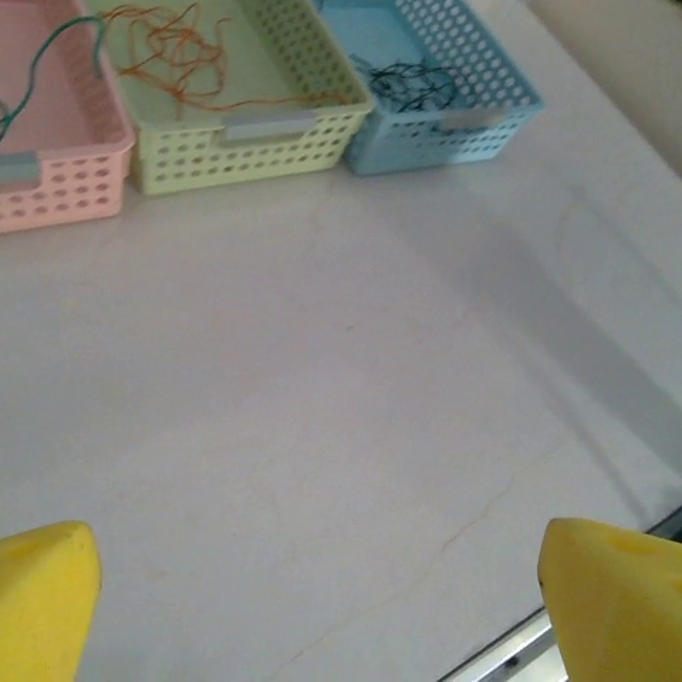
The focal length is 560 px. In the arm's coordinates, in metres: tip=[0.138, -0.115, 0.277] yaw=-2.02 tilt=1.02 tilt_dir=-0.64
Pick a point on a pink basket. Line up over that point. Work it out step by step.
Pink basket: at (56, 171)
Where the gripper would land: (183, 637)
Offset right in the image ≈ -0.120 m
Offset up in the image ≈ 0.271 m
Image right, in the arm's axes = (cos(yaw), sin(yaw)) = (cos(-2.02), sin(-2.02)) = (-0.434, -0.901)
Image up, in the arm's axes = (-sin(yaw), cos(yaw)) = (0.901, -0.434)
Move = offset right × image right + offset up × image up = -0.120 × (-0.434, -0.901) + 0.271 × (0.901, -0.434) = (0.296, -0.009) m
Goal = tip + move = (0.138, -0.115) + (0.296, -0.009) = (0.434, -0.124) m
Distance to move = √(0.296² + (-0.009)²) = 0.296 m
Lined up already (within 0.02 m)? 0.296 ≥ 0.02, so no
